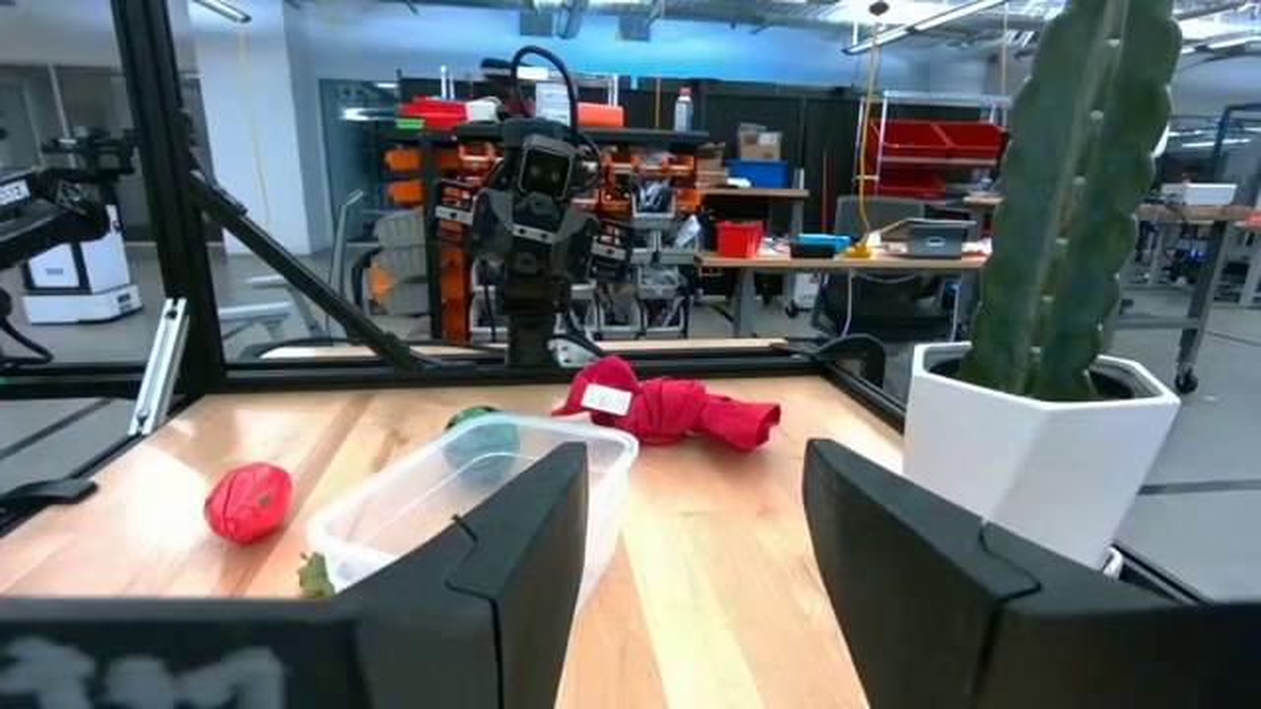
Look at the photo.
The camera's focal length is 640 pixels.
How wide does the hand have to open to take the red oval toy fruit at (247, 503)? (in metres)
0.06 m.
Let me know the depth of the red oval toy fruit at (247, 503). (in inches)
16 in.
